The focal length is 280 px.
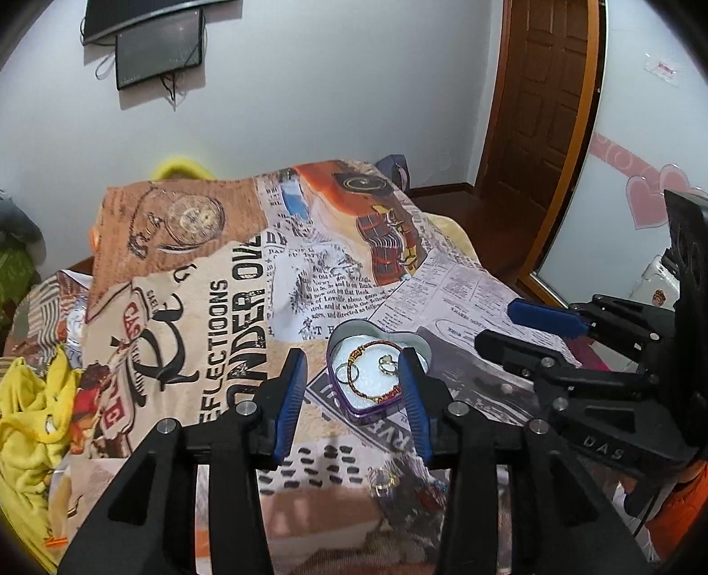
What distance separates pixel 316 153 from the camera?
1.35 metres

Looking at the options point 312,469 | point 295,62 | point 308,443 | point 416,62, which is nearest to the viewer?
point 312,469

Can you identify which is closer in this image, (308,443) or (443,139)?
(308,443)

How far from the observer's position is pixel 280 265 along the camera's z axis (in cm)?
34.0

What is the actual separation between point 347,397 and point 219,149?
1.30 m

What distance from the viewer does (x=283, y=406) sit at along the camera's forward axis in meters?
0.08

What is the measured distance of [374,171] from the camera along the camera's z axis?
72.0cm

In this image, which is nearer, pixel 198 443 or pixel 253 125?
pixel 198 443

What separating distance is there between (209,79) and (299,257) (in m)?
1.14

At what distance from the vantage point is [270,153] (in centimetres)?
122.8

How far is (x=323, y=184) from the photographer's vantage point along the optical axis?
648 mm

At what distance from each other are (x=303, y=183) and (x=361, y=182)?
150mm

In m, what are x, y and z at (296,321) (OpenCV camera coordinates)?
(-0.064, 0.038, 0.300)

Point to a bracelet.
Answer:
[373, 365]

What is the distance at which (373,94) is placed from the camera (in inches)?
49.43

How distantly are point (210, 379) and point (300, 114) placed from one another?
1.34m

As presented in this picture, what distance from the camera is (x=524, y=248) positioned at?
1562mm

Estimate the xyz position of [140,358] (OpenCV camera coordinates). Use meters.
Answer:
(-0.228, 0.076, 0.225)
